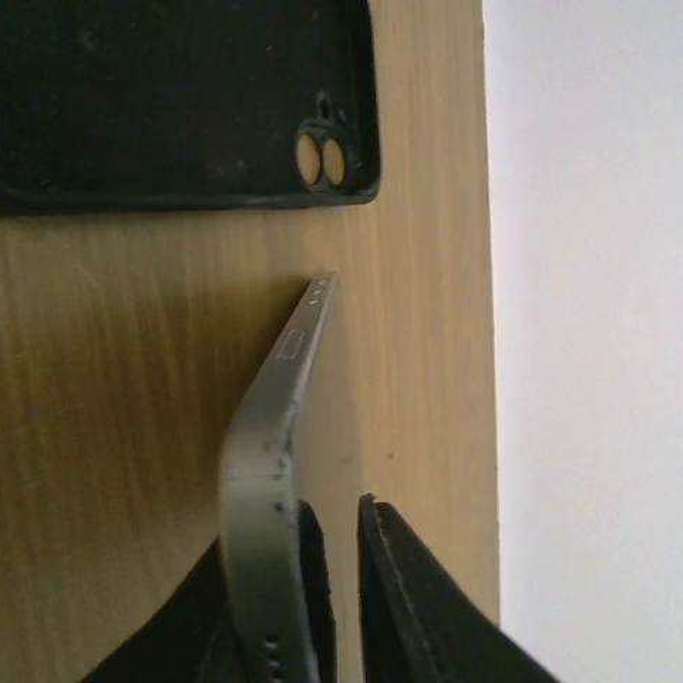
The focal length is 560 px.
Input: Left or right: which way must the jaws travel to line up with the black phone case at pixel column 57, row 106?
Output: left
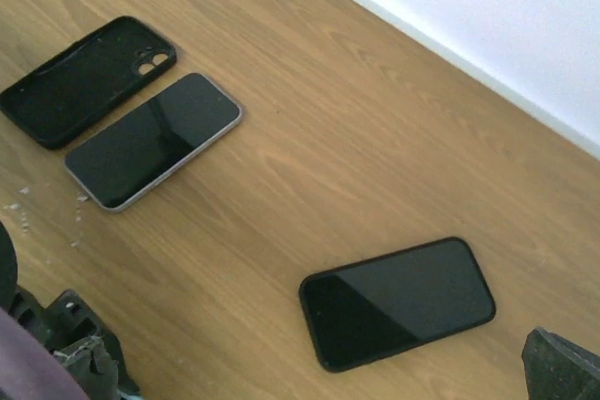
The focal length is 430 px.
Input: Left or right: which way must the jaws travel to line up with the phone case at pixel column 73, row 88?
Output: left
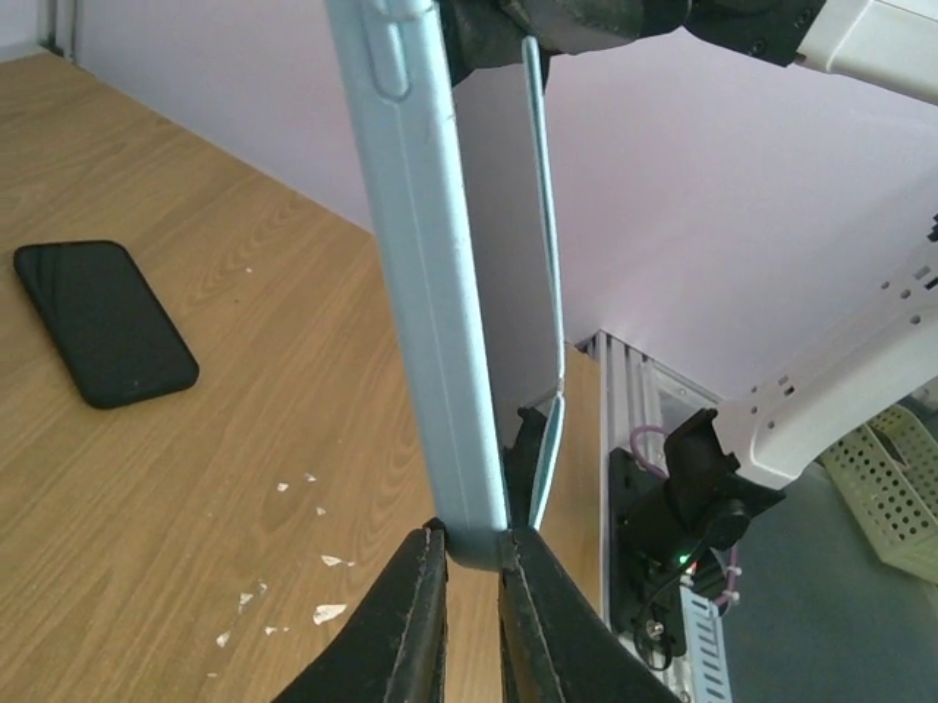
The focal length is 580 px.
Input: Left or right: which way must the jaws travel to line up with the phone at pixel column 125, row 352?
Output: left
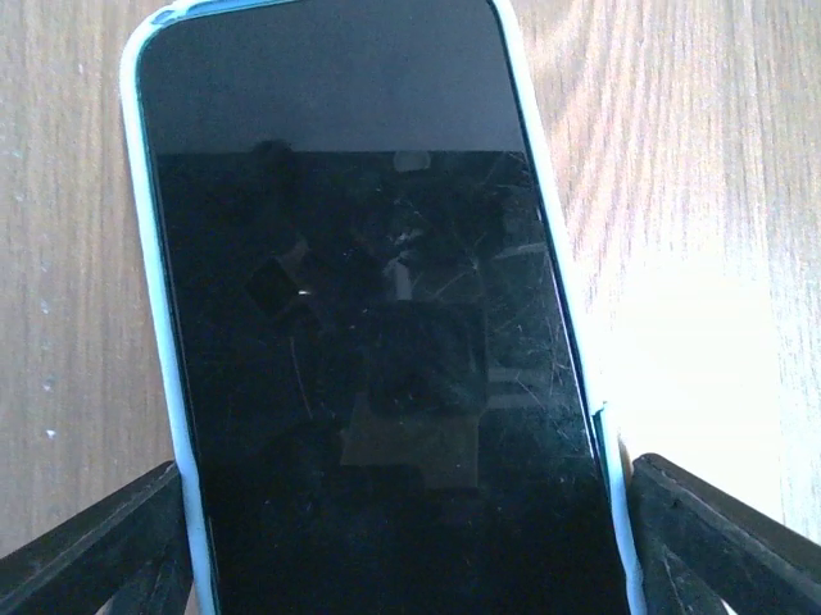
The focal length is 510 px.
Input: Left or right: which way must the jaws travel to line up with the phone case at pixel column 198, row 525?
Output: left
